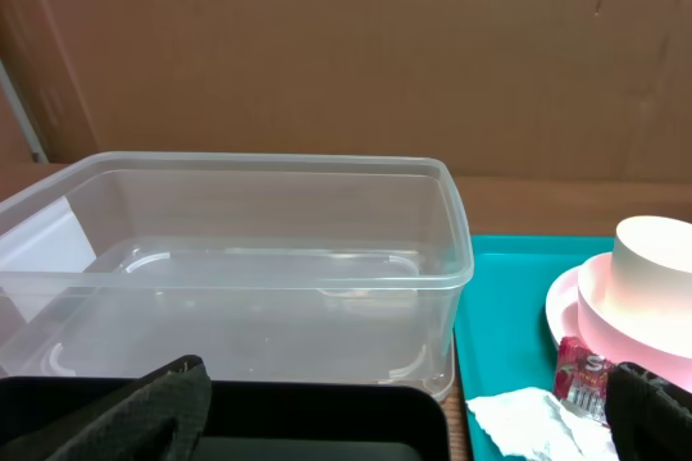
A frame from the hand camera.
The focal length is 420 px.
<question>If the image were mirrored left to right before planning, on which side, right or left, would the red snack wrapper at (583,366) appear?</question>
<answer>left</answer>
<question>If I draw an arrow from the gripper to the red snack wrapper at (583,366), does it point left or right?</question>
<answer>right</answer>
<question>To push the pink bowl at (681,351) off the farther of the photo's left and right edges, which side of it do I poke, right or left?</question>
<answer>right</answer>
